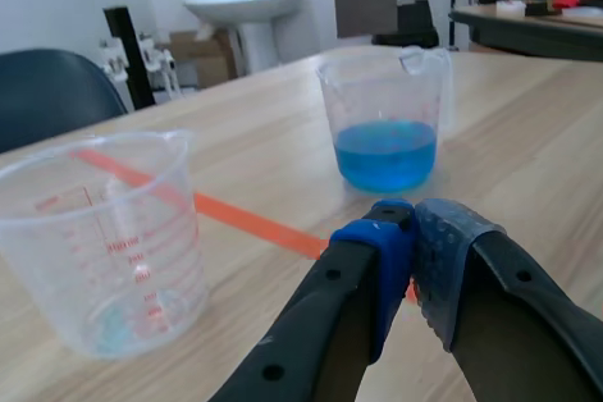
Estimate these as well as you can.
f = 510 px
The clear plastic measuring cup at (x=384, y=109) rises 87 millimeters from the table.
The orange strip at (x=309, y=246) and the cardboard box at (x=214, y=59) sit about 2436 millimeters from each other.
